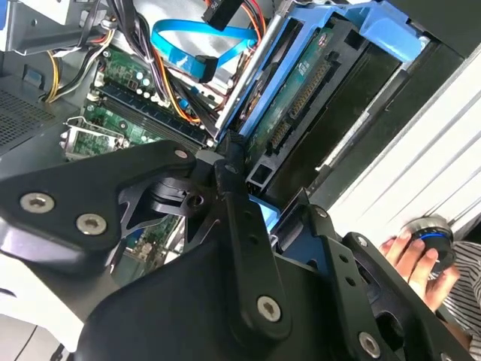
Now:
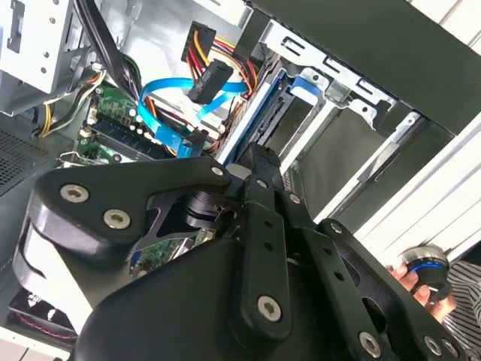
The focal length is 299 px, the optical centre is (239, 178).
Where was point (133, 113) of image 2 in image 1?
[140, 77]
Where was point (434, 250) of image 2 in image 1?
[438, 220]
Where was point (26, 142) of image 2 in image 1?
[33, 106]
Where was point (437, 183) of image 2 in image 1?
[441, 150]
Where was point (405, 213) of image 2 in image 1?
[409, 182]
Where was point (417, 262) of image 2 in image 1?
[421, 232]
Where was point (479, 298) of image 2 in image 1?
[478, 278]
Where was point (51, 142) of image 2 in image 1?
[58, 108]
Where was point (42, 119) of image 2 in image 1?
[49, 84]
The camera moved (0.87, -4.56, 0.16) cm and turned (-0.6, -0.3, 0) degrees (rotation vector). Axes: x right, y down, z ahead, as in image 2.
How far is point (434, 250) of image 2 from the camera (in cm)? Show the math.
Same point in image 1: (438, 220)
Lens distortion: small
Without the rotation = (438, 220) rotated by (0.6, 0.3, 0) degrees = (440, 217)
Shift in y = 217 − 250 = -33 px
Pixels from centre = 217 − 178 = 39 px
Depth = (focal length × move down − pixels from centre × move ahead) ÷ shift = (299 × (-4.56) − 39 × 0.16) ÷ (-33) = (-1363.44 − 6.24) ÷ (-33) = -1369.68 ÷ (-33) = 41.5 cm
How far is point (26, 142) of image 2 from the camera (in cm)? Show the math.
Same point in image 1: (33, 106)
Lens distortion: small
Without the rotation = (33, 106) rotated by (0.6, 0.3, 0) degrees = (35, 103)
Shift in y = 103 − 142 = -39 px
Pixels from centre = 103 − 178 = -75 px
Depth = (focal length × move down − pixels from centre × move ahead) ÷ shift = (299 × (-4.56) − (-75) × 0.16) ÷ (-39) = (-1363.44 − (-12)) ÷ (-39) = -1351.44 ÷ (-39) = 34.7 cm
